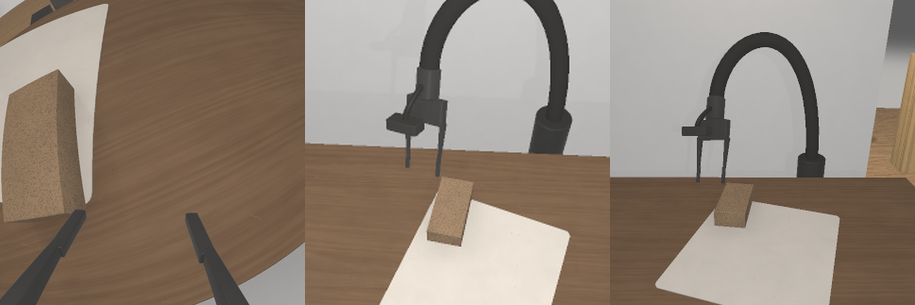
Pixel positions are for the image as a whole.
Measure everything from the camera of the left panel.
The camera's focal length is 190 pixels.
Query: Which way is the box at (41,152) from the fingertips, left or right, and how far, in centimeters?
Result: That's 7.7 centimeters to the left.
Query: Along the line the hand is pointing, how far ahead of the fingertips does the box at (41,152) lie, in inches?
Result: The box at (41,152) is 0.8 inches ahead.
